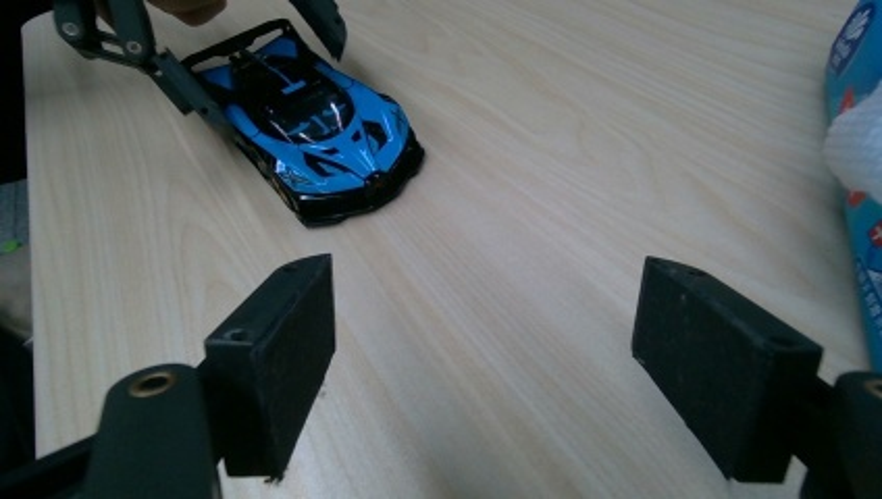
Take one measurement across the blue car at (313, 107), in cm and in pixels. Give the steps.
True size ≈ 6.5 cm
Edges: (252, 159), (351, 77)
Size in pixels = √((351 − 252)² + (159 − 77)²) = 129 px
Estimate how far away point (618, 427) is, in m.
0.131
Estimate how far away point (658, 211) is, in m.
0.180
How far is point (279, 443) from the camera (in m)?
0.070
